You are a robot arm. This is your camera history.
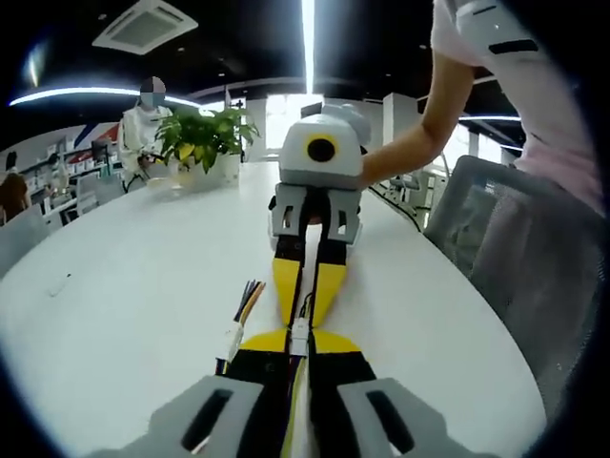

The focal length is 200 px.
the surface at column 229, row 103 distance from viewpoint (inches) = 66
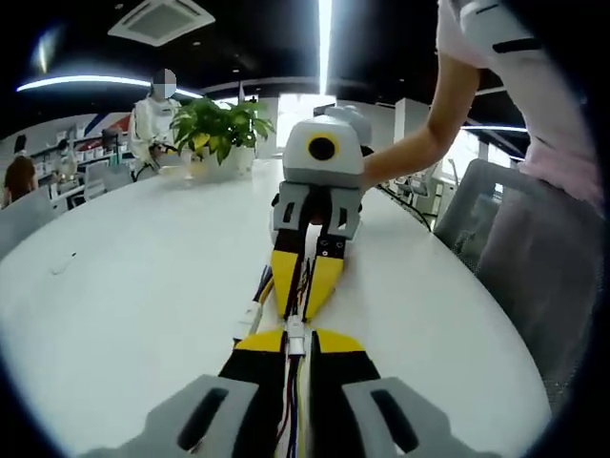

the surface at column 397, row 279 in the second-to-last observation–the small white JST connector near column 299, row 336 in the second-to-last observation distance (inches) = 6
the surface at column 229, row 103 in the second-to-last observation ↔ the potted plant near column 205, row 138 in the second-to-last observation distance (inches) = 65
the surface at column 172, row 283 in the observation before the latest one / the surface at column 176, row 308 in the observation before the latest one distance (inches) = 2
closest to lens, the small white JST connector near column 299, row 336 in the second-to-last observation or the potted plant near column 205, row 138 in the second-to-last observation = small white JST connector
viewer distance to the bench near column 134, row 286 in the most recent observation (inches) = 6
